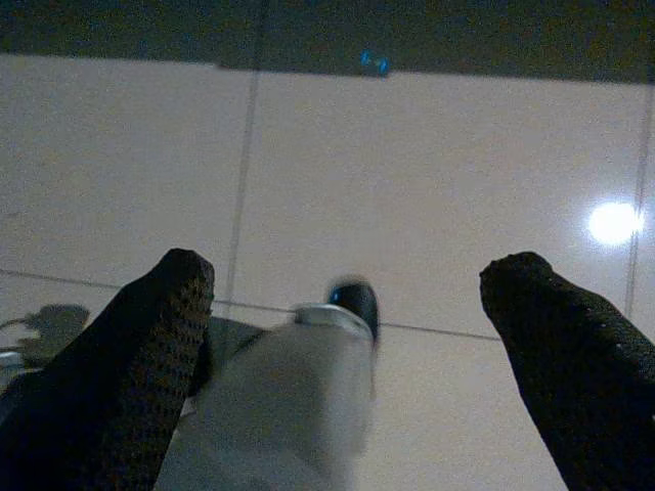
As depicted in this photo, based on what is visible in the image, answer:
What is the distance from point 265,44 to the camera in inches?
26.20

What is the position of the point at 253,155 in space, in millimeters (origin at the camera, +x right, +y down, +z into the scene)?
(-118, -134, 658)

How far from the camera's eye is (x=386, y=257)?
62.1 centimetres

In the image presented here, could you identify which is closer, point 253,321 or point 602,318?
point 602,318

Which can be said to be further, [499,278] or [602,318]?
[499,278]

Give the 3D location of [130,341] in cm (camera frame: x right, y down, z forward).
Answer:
(-3.1, 1.6, 6.6)

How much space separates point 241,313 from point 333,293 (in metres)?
0.148

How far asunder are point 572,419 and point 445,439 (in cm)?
59.5

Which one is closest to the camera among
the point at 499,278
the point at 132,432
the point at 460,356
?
the point at 132,432

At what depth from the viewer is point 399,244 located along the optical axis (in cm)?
62.0

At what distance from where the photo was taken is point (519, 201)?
608 millimetres

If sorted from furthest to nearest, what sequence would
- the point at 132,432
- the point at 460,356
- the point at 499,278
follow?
1. the point at 460,356
2. the point at 499,278
3. the point at 132,432

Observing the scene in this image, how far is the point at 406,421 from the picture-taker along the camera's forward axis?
0.597m

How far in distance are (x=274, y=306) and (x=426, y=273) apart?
23.3cm

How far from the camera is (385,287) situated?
0.617 m

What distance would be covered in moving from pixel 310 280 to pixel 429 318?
0.604ft

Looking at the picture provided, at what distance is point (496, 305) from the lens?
9.6 cm

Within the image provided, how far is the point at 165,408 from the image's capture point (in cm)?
7.3

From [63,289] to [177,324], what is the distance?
2.405 feet

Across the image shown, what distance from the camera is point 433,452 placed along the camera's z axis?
0.590 meters

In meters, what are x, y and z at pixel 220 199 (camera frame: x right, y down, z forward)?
(-0.171, -0.065, 0.660)

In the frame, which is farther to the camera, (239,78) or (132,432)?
(239,78)

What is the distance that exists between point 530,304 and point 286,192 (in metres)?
0.581
